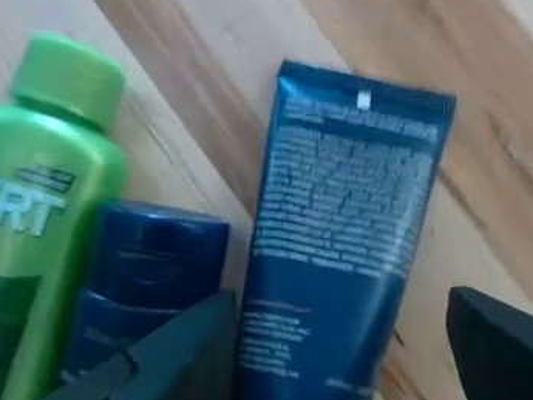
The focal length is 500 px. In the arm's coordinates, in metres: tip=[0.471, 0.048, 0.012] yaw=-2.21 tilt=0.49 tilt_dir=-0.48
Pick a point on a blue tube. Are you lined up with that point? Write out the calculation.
Blue tube: at (325, 235)
Where the gripper would land: (352, 302)
Offset right in the image ≈ -0.006 m
Offset up in the image ≈ 0.014 m
Image right, in the arm's axes = (cos(yaw), sin(yaw)) = (cos(-2.21), sin(-2.21)) = (-0.597, -0.803)
Image up, in the arm's axes = (-sin(yaw), cos(yaw)) = (0.803, -0.597)
Move = offset right × image right + offset up × image up = -0.006 × (-0.597, -0.803) + 0.014 × (0.803, -0.597) = (0.015, -0.004) m
New position = tip + move = (0.471, 0.048) + (0.015, -0.004) = (0.486, 0.044) m
Distance to move = √(0.015² + (-0.004)²) = 0.016 m
Lined up (within 0.02 m)? 0.016 < 0.02, so yes
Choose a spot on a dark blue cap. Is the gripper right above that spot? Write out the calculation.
Dark blue cap: at (147, 275)
Where the gripper would land: (352, 302)
Offset right in the image ≈ -0.041 m
Offset up in the image ≈ 0.006 m
Image right, in the arm's axes = (cos(yaw), sin(yaw)) = (cos(-2.21), sin(-2.21)) = (-0.597, -0.803)
Image up, in the arm's axes = (-sin(yaw), cos(yaw)) = (0.803, -0.597)
Move = offset right × image right + offset up × image up = -0.041 × (-0.597, -0.803) + 0.006 × (0.803, -0.597) = (0.029, 0.029) m
New position = tip + move = (0.471, 0.048) + (0.029, 0.029) = (0.500, 0.077) m
Distance to move = √(0.029² + 0.029²) = 0.041 m
Lined up (within 0.02 m)? 0.041 ≥ 0.02, so no
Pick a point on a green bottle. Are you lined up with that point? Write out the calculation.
Green bottle: at (0, 243)
Where the gripper would land: (352, 302)
Offset right in the image ≈ -0.071 m
Offset up in the image ≈ 0.012 m
Image right, in the arm's axes = (cos(yaw), sin(yaw)) = (cos(-2.21), sin(-2.21)) = (-0.597, -0.803)
Image up, in the arm's axes = (-sin(yaw), cos(yaw)) = (0.803, -0.597)
Move = offset right × image right + offset up × image up = -0.071 × (-0.597, -0.803) + 0.012 × (0.803, -0.597) = (0.052, 0.050) m
New position = tip + move = (0.471, 0.048) + (0.052, 0.050) = (0.523, 0.098) m
Distance to move = √(0.052² + 0.050²) = 0.072 m
Lined up (within 0.02 m)? 0.072 ≥ 0.02, so no
